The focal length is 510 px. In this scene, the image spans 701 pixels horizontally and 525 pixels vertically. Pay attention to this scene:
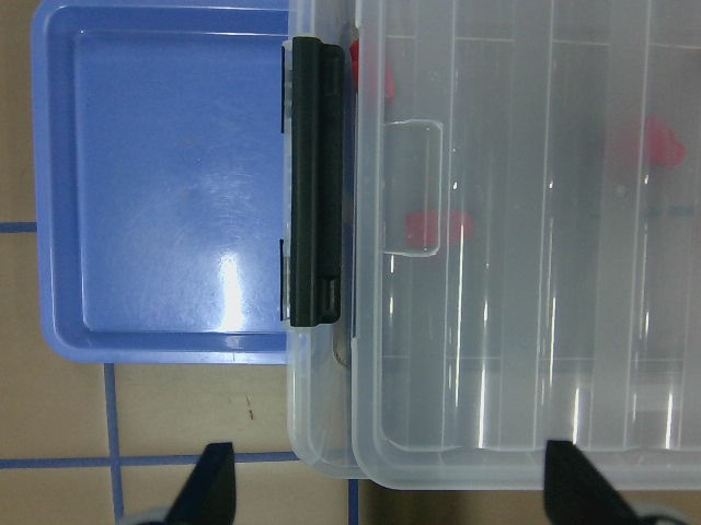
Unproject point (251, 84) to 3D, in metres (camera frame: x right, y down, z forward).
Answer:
(-0.098, -0.167, 0.476)

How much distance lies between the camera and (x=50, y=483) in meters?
0.506

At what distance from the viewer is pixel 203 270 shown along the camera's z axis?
0.490 meters

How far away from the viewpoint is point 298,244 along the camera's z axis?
31.7 cm

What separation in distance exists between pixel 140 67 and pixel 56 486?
421 millimetres

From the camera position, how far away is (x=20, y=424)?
1.641ft

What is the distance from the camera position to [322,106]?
0.315m

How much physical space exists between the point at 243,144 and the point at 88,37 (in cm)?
17.2

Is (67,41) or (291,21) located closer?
(291,21)

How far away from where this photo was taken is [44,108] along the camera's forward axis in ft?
1.479

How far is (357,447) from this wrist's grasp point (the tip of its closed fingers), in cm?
17.7

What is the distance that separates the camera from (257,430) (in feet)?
1.662

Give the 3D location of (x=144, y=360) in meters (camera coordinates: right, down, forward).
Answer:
(-0.198, 0.092, 0.474)

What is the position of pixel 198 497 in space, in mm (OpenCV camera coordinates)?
(-35, 53, 114)

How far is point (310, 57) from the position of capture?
0.307m

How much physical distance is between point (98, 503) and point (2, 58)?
44.3cm

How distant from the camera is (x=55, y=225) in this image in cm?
46.1

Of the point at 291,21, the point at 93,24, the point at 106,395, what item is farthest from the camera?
the point at 106,395

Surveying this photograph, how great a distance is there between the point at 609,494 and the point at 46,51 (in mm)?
528

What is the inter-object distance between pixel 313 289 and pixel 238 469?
0.937 ft

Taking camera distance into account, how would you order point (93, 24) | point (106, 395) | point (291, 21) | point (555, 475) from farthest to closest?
point (106, 395) → point (93, 24) → point (291, 21) → point (555, 475)

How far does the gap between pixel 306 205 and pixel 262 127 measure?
7.77 inches

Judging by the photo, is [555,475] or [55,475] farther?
[55,475]

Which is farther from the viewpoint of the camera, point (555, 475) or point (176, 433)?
point (176, 433)

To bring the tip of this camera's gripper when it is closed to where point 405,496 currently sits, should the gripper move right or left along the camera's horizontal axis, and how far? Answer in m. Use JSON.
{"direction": "right", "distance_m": 0.040}

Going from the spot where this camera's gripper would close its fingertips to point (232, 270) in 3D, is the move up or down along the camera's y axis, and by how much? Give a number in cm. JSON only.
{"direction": "up", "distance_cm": 5.0}

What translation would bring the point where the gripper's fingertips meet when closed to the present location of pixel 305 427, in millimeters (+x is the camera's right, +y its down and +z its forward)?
(-44, 48, 167)
